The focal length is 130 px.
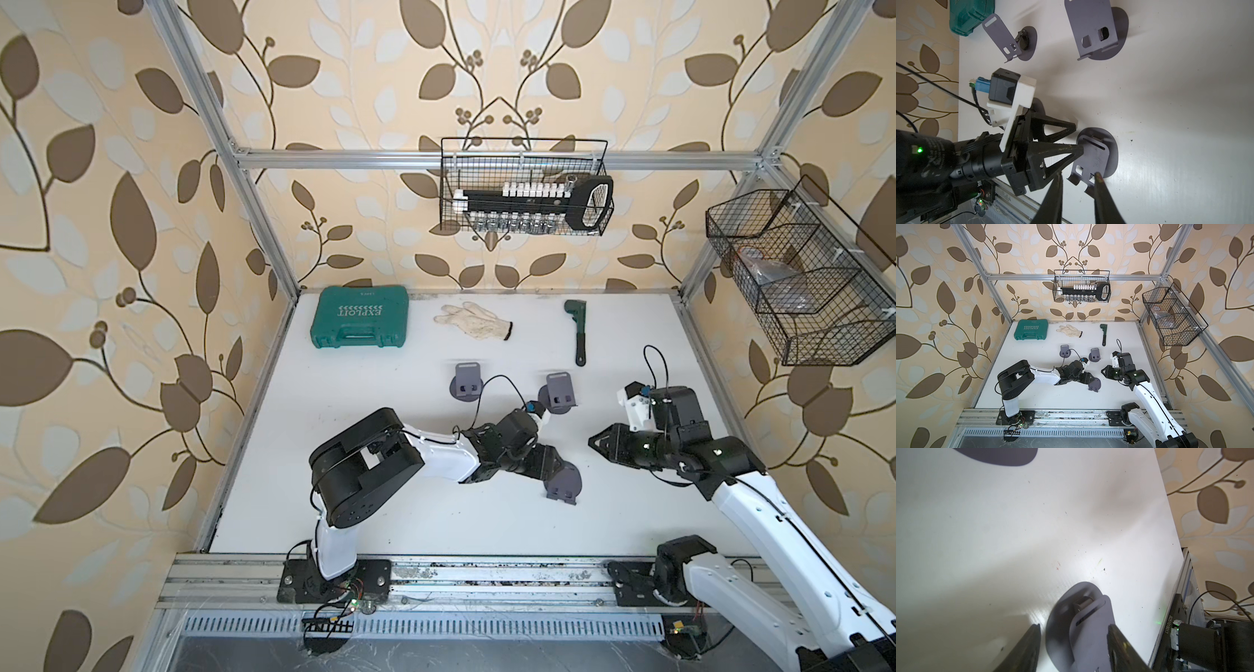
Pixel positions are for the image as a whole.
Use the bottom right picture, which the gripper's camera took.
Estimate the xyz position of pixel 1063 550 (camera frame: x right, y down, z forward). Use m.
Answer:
(-0.012, -0.009, 0.126)

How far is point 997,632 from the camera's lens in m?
0.09

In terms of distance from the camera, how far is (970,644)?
0.256 ft

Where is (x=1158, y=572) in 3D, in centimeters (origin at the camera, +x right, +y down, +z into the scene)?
(17.6, 2.5, 26.3)

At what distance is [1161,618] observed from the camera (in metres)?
0.25

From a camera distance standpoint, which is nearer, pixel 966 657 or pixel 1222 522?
pixel 966 657

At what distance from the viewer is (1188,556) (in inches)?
17.05

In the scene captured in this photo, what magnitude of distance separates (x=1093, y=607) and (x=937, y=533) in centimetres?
13.1

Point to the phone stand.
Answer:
[1081,622]

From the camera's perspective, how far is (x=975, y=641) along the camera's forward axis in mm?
80

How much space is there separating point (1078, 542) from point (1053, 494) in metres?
0.05

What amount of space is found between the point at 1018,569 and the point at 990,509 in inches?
1.79

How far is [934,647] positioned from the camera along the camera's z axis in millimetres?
69

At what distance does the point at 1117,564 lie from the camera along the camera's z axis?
0.588ft

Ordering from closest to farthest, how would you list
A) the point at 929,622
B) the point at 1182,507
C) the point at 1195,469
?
1. the point at 929,622
2. the point at 1195,469
3. the point at 1182,507

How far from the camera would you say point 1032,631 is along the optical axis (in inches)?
3.22

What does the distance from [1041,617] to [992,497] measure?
0.315 feet

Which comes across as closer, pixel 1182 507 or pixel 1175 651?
pixel 1175 651
